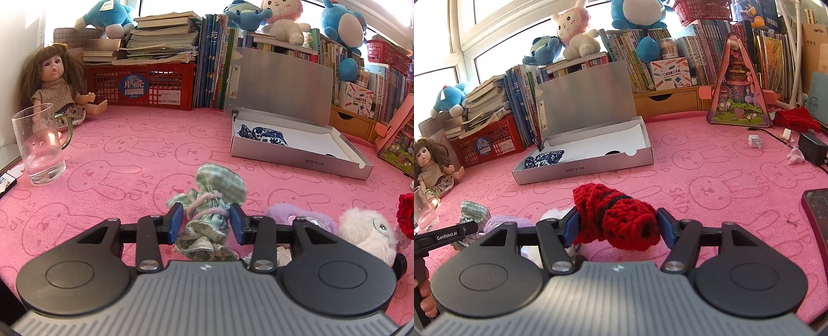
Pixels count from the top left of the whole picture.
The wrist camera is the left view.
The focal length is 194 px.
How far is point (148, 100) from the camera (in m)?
0.547
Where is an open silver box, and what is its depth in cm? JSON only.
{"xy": [297, 158], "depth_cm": 29.8}
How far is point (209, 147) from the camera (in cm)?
34.1
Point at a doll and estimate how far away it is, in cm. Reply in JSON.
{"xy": [57, 82], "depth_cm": 32.7}
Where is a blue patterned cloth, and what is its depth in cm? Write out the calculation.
Position in the image: (261, 133)
Opposite edges: (239, 130), (284, 139)
Size in pixels = √((284 - 239)² + (139 - 130)²) = 46 px
Physical size ≈ 8.2 cm
Distance from the camera = focal length · physical size / size in pixels = 194 · 8.2 / 46 = 34.6 cm
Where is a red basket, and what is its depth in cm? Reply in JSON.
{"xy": [144, 85], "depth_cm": 52.8}
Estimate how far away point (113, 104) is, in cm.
56.3
